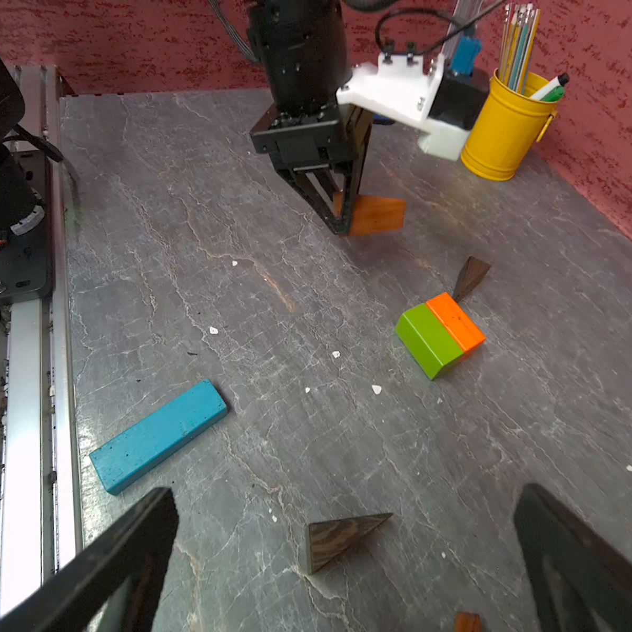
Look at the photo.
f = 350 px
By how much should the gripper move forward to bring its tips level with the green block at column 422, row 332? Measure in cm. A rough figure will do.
23 cm more.

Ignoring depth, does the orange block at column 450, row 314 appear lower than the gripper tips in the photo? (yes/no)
No.

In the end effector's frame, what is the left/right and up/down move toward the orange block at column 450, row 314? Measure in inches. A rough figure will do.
It's 4 in right and 3 in down.

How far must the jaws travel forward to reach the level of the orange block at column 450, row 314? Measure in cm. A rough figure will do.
25 cm forward.

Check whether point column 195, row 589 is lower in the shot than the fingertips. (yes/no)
Yes.

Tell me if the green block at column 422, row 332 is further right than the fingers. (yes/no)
Yes

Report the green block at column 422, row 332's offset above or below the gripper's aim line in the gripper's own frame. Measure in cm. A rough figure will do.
It's 8 cm down in the gripper's frame.

